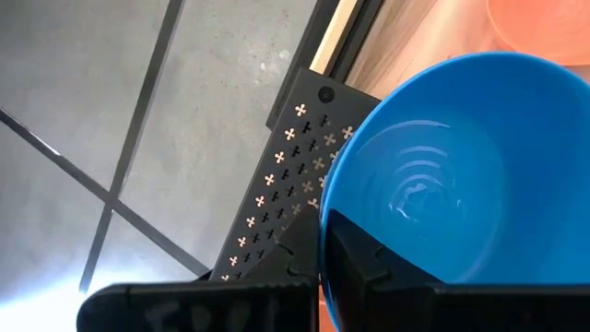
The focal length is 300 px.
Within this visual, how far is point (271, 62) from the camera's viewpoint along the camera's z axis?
48.39 inches

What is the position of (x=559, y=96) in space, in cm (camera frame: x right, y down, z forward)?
(9.3, -2.6, 10.5)

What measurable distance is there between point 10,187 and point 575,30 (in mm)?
2770

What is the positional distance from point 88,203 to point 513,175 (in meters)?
2.052

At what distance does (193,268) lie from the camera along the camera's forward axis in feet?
4.799

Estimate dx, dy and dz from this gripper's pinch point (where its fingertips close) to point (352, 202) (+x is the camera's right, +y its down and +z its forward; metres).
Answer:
(0.015, -0.004, 0.027)

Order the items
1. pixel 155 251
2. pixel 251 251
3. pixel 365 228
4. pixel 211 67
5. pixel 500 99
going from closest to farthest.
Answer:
pixel 500 99 < pixel 365 228 < pixel 251 251 < pixel 211 67 < pixel 155 251

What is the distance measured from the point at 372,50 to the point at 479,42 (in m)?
0.093

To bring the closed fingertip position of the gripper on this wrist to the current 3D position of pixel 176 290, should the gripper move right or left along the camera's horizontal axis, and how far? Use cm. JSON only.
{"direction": "left", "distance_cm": 2.4}

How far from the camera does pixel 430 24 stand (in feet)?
0.898

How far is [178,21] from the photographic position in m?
1.387

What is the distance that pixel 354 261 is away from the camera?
0.225ft

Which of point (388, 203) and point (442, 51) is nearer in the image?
point (388, 203)

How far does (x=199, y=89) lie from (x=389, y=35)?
1230mm

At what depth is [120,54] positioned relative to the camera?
1.536 m

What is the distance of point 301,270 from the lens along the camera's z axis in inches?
2.46

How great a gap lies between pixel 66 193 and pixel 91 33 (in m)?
0.935

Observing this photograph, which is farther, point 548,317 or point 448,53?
point 448,53

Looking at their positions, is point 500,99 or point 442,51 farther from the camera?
point 442,51

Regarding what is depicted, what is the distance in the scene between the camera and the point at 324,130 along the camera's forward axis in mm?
177

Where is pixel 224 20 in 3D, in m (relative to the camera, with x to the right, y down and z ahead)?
(-0.319, -0.646, 1.295)

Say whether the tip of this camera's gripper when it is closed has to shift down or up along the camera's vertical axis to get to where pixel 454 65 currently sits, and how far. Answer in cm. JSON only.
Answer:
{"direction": "up", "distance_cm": 5.3}

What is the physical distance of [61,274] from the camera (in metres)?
1.864

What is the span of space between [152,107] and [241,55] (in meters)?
0.551

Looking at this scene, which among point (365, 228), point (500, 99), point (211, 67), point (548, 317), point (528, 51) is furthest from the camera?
point (211, 67)

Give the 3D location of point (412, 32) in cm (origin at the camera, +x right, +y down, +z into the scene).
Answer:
(10.8, -12.8, 27.9)

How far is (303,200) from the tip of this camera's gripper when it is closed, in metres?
0.076
